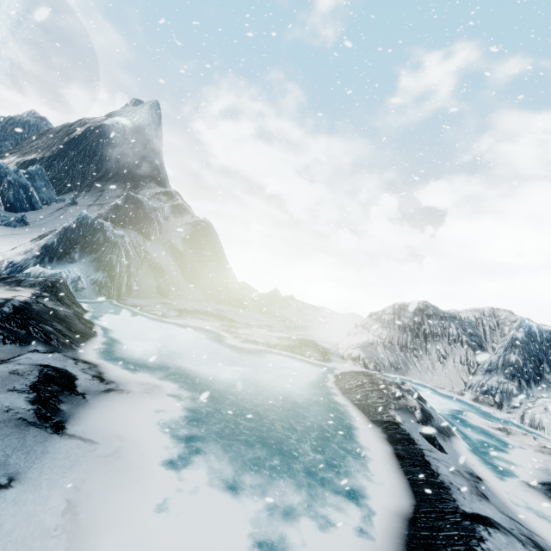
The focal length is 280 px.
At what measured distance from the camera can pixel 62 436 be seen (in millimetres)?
4477

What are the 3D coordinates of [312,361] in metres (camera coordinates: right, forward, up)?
(2.00, 15.02, -4.67)

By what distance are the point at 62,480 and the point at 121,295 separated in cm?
1963

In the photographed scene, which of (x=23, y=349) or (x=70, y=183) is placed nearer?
(x=23, y=349)

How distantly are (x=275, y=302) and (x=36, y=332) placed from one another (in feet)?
128

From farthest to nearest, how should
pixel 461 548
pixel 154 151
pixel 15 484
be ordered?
pixel 154 151
pixel 461 548
pixel 15 484

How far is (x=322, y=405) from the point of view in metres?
9.38

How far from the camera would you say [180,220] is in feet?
122

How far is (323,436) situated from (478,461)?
14.3 feet

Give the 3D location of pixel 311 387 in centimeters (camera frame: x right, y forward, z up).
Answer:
(142, 1095, -447)

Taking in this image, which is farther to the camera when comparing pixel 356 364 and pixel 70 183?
pixel 70 183

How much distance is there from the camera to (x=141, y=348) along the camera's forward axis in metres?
11.2

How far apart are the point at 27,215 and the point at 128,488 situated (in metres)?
35.8

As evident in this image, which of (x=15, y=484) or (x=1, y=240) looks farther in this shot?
(x=1, y=240)

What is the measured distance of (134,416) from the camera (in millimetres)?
5773

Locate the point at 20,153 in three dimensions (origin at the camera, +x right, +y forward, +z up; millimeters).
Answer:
(-33617, 36281, 16043)

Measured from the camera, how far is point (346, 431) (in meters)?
7.64

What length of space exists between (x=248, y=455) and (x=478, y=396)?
47.4ft

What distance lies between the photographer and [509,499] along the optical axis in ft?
19.3

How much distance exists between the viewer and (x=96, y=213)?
92.3 feet

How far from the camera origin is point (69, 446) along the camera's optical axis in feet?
14.2

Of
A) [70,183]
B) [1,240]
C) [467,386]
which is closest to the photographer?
[467,386]

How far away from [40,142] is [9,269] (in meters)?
32.7
